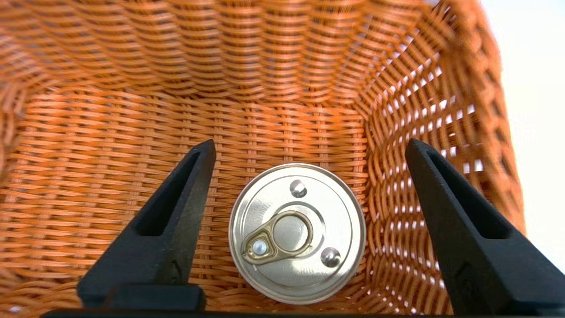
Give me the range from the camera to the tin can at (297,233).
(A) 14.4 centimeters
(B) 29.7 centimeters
A
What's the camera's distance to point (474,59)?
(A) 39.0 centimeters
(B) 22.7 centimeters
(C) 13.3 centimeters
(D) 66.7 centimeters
C
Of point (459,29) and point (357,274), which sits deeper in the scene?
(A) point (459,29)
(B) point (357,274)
B
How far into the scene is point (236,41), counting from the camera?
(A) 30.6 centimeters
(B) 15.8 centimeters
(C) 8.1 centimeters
B
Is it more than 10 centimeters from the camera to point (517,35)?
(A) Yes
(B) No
A
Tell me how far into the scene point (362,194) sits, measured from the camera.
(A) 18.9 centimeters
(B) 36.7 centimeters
A
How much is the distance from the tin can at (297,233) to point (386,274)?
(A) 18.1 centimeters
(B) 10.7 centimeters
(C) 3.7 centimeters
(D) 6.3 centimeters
D
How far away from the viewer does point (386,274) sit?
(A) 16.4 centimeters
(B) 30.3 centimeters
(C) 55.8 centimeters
A
